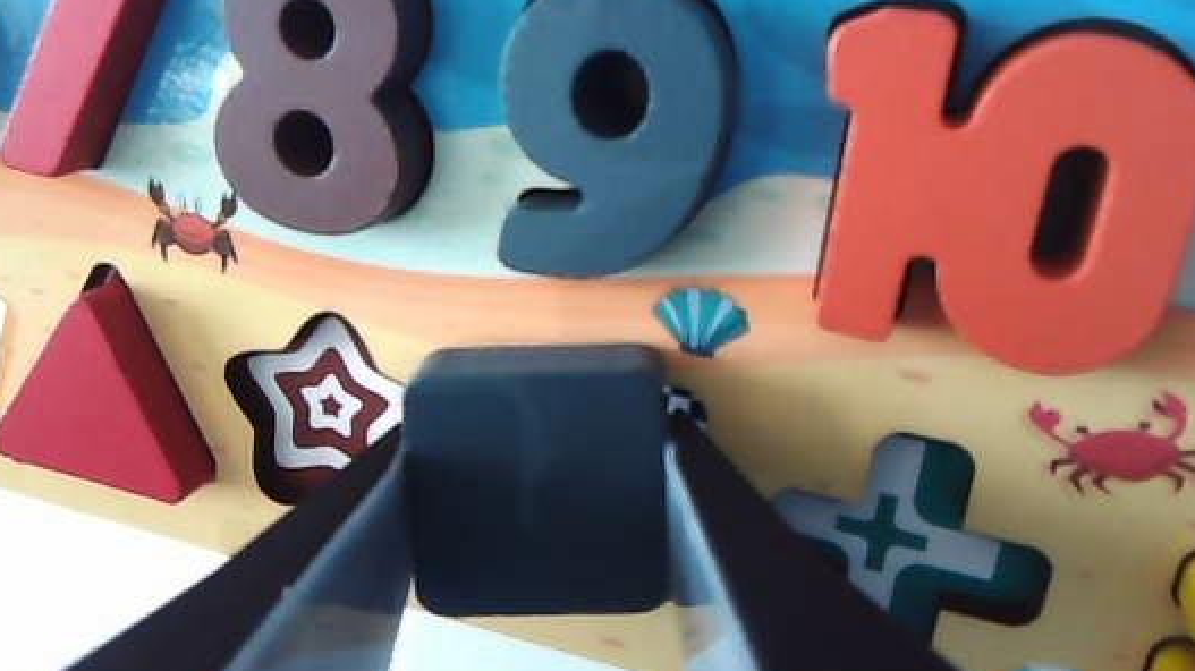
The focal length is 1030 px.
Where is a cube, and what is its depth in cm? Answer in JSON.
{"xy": [538, 481], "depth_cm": 12.6}
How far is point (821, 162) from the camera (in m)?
0.122
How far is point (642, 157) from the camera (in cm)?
12.1
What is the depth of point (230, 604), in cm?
9.5
